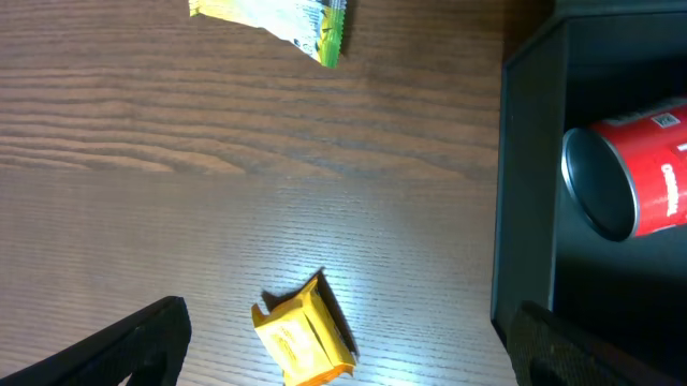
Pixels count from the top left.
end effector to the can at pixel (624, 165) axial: 0.084 m
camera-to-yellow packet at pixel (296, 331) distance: 0.244 m
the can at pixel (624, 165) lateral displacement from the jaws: right 0.134 m
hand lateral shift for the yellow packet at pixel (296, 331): left 0.034 m
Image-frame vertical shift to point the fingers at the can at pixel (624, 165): up
